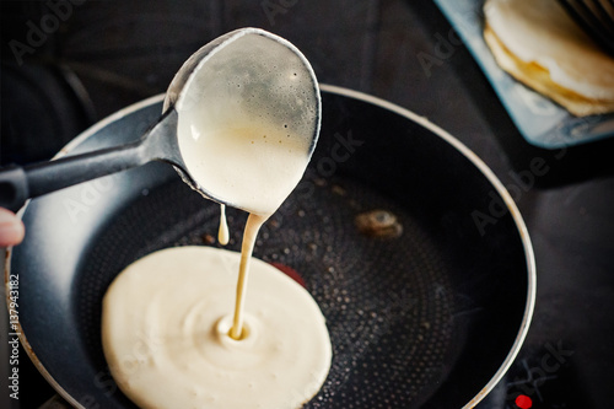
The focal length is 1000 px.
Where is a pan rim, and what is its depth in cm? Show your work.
Location: (394, 109)
Edges: (19, 216), (527, 231)
Apparent size = √((527 − 19)² + (231 − 216)²) = 508 px
True size ≈ 25.2 cm
Depth = focal length × true size / apparent size = 1000 × 25.2 / 508 = 49.6 cm
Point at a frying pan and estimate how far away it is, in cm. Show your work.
Location: (355, 270)
Edges: (9, 252), (532, 263)
Apparent size = √((532 − 9)² + (263 − 252)²) = 523 px
True size ≈ 26.0 cm
Depth = focal length × true size / apparent size = 1000 × 26.0 / 523 = 49.7 cm
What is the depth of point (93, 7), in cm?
59.9
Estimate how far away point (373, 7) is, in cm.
63.0
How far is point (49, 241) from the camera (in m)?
0.476
